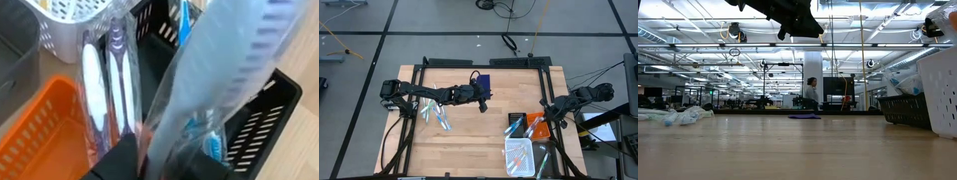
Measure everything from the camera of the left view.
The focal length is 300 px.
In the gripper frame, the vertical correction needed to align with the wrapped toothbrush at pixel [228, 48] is 4 centimeters up.
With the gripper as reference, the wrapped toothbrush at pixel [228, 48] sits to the right.
